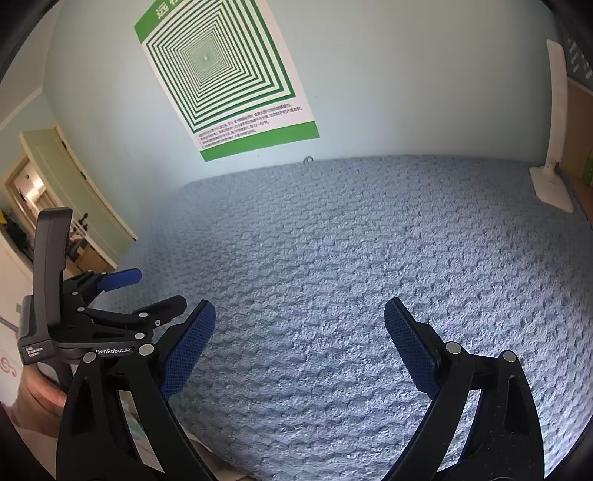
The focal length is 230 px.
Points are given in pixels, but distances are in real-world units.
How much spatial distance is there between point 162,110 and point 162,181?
0.457 metres

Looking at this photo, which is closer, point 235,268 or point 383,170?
point 235,268

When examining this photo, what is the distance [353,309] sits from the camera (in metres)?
0.295

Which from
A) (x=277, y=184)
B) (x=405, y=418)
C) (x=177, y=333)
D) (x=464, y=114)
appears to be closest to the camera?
(x=177, y=333)

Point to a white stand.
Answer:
(552, 189)

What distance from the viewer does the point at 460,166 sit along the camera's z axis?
1.330ft

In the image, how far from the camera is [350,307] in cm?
29.9

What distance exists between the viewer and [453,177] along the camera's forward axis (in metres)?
0.393

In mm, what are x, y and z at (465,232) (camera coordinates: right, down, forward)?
(271, -16, 300)

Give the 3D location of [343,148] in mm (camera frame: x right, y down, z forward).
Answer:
(120, -252, 573)

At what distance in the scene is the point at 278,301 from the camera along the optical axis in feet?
1.133

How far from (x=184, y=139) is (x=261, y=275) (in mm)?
696

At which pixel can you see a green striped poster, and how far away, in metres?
[226, 78], 0.504 metres

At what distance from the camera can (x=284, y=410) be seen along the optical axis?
0.734 feet

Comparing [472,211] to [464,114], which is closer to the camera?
[472,211]

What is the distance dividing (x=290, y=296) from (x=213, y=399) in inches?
8.05

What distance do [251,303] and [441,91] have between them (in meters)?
0.584

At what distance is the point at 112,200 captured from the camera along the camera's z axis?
5.195 ft

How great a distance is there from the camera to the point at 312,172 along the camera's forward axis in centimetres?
58.2
